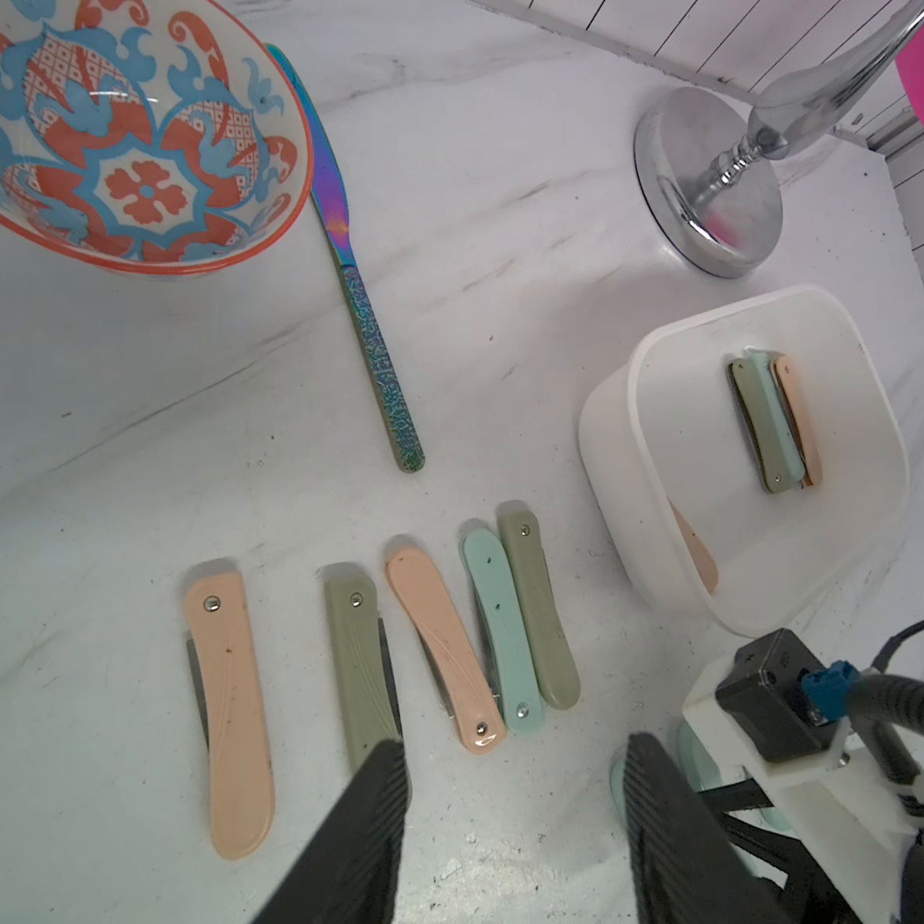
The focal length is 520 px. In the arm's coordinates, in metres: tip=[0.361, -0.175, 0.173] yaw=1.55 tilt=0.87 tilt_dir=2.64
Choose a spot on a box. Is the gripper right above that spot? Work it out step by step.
Box: at (694, 447)
Going straight down, the gripper lands at: (497, 758)
Offset right in the image ~ 0.241 m
Offset up in the image ~ 0.133 m
Image right, in the arm's axes = (cos(yaw), sin(yaw)) = (cos(1.55), sin(1.55)) = (0.021, 1.000)
Image up, in the arm's axes = (-sin(yaw), cos(yaw)) = (-1.000, 0.021)
Move = offset right * image right + offset up * image up = 0.241 * (0.021, 1.000) + 0.133 * (-1.000, 0.021) = (-0.128, 0.244) m
New position = tip + move = (0.361, -0.175) + (-0.128, 0.244) = (0.233, 0.069) m
Distance to move = sqrt((-0.128)**2 + 0.244**2) = 0.276 m
Lined up (within 0.02 m)? 0.276 >= 0.02, so no
